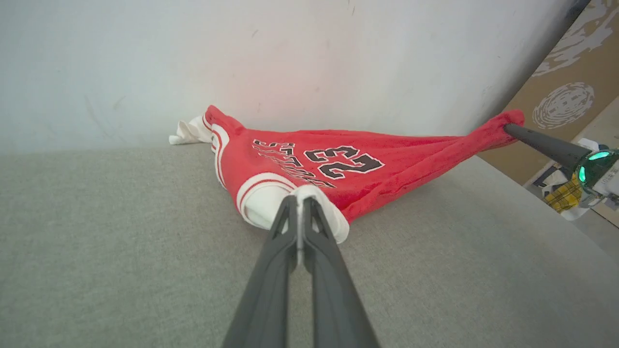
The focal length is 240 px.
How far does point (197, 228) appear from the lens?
20.6 centimetres

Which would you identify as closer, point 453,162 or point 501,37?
point 453,162

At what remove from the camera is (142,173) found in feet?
0.809

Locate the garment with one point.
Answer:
(387,174)

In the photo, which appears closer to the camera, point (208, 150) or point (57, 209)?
point (57, 209)

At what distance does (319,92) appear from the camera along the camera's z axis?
20.40 inches

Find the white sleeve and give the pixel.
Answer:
[263, 212]

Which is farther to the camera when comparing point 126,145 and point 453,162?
point 126,145

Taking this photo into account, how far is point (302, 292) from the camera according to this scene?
0.600 ft

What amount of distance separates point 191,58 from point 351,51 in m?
0.305

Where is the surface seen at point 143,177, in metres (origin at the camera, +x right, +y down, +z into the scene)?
(-0.168, 0.011, 0.242)

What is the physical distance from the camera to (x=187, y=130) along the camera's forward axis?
332mm

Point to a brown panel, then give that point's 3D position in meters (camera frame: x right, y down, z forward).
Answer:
(556, 96), at (0.897, -0.255, 0.815)

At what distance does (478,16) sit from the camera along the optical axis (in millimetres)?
594

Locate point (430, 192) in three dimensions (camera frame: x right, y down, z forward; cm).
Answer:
(18.2, 3.7, 35.1)

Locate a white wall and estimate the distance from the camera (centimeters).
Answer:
[290, 57], 43.5 centimeters

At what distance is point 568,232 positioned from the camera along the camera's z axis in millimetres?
412

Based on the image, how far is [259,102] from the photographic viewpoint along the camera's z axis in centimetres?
46.8

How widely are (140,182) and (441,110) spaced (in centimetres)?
88.1

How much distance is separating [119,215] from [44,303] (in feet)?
0.249

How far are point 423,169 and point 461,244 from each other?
10.3 cm
